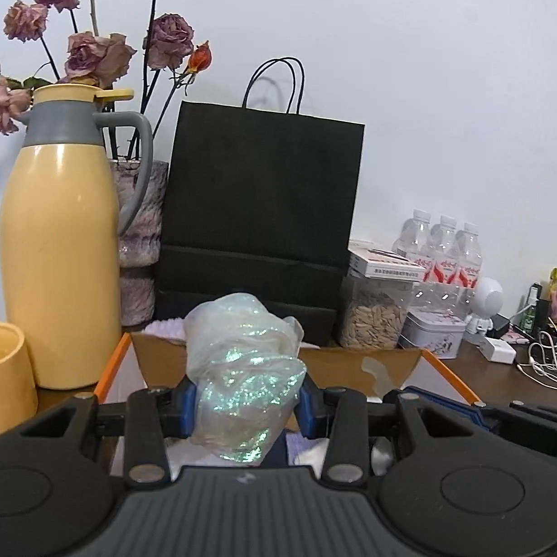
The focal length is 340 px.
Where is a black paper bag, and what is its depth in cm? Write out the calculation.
Position in the image: (260, 221)
Endpoints: (162, 208), (350, 235)
Span in pixels = √((350 − 162)² + (235 − 208)²) = 190 px
Real span ≈ 25.4 cm
Distance from the camera = focal length × real span / span in pixels = 340 × 25.4 / 190 = 45.5 cm
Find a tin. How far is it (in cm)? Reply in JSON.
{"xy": [434, 335], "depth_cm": 46.7}
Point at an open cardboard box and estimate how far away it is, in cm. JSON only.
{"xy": [337, 362], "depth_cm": 33.7}
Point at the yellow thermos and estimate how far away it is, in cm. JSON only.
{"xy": [60, 262], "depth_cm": 27.7}
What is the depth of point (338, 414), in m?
0.087
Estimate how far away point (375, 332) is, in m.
0.479
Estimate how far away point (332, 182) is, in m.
0.413
